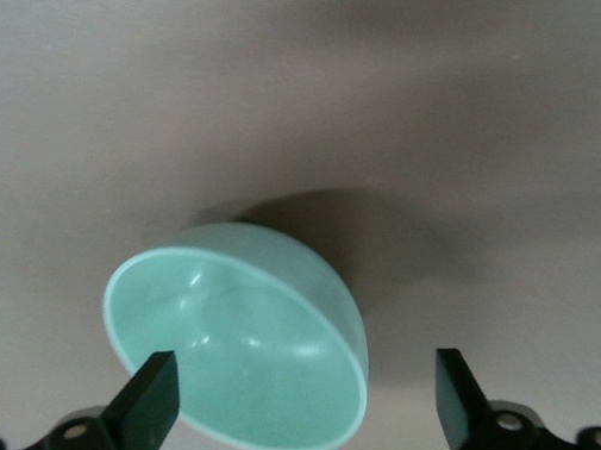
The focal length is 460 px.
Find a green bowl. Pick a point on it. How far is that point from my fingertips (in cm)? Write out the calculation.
Where the fingertips would meet: pixel (307, 360), depth ~ 16.4 cm
Green bowl: pixel (261, 324), depth ~ 26.8 cm
Forward = object depth - fingertip depth = 26.8 - 16.4 = 10.4 cm
Right of the fingertips ~ -3.4 cm
Down from the fingertips ~ 1.7 cm
Distance = sqrt(forward**2 + right**2 + down**2) = sqrt(10.4**2 + (-3.4)**2 + 1.7**2) = 11.1 cm
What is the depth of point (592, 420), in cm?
24.3
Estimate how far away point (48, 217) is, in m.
0.291
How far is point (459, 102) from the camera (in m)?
0.184
